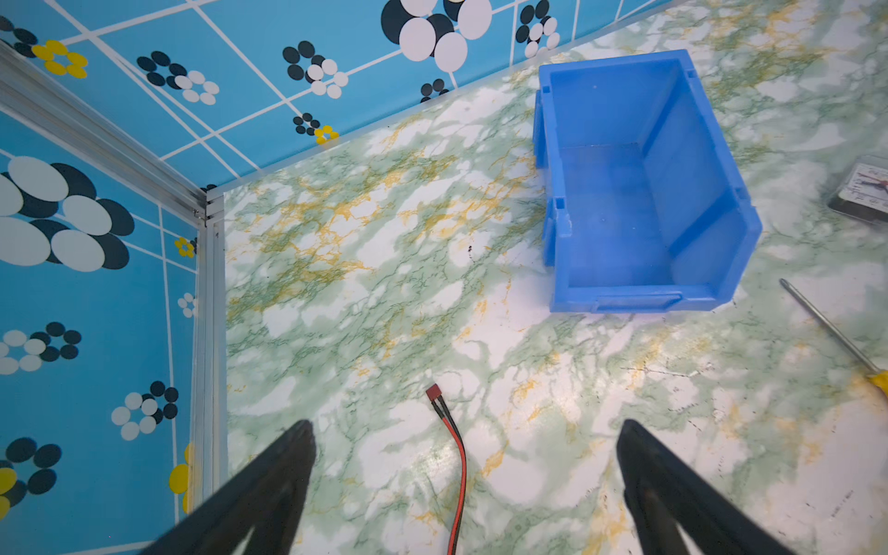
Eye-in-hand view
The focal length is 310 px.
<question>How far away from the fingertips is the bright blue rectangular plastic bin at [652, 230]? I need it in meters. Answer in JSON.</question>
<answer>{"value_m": 0.362}</answer>
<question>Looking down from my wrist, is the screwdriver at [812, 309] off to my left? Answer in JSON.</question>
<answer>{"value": false}</answer>
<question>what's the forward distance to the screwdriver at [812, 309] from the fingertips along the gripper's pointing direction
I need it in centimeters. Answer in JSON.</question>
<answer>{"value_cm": 19.1}</answer>
